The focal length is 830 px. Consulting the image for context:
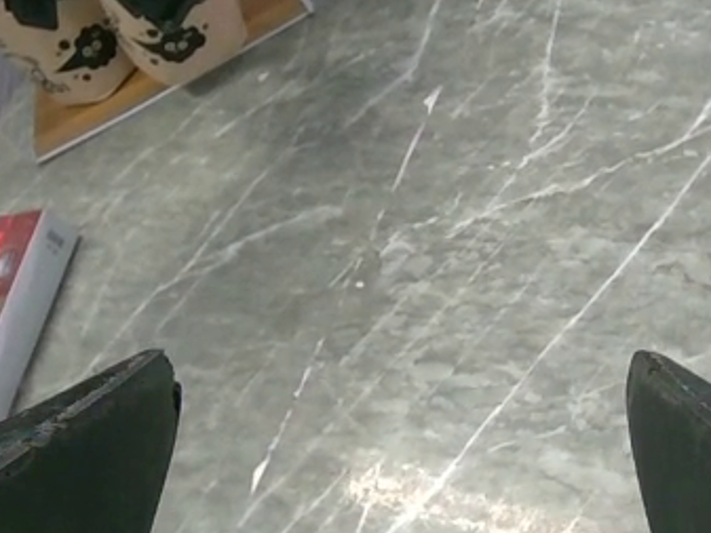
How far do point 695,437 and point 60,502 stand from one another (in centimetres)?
8.2

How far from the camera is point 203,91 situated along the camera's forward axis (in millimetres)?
759

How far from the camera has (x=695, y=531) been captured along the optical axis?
4.19 inches

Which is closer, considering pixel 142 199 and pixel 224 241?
pixel 224 241

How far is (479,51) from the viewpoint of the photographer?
634 millimetres

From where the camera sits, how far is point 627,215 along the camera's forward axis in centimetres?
50.2

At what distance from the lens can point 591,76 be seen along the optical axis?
1.881 feet

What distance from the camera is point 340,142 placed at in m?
0.648

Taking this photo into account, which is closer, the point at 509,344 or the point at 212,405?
the point at 509,344

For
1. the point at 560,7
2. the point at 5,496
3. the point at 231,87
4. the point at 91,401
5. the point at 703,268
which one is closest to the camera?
the point at 5,496

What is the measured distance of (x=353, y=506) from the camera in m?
0.482

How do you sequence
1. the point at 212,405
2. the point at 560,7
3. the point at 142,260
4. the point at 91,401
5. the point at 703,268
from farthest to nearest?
the point at 142,260, the point at 560,7, the point at 212,405, the point at 703,268, the point at 91,401

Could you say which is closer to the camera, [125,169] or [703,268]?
[703,268]

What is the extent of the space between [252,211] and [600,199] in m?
0.270

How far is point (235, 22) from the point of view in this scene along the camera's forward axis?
74.6 cm

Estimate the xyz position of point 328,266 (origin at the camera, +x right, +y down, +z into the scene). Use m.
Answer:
(-0.018, 0.000, 0.587)

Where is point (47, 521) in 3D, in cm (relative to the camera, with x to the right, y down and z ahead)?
(-3.7, 3.1, 10.3)

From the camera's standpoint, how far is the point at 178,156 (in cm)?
72.5

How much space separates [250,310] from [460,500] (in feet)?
0.712

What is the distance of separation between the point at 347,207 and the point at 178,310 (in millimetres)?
147

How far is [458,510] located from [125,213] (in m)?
0.404

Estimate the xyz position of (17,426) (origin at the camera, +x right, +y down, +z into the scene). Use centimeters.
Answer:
(-4.2, 2.0, 10.8)

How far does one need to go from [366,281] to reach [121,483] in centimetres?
44.2
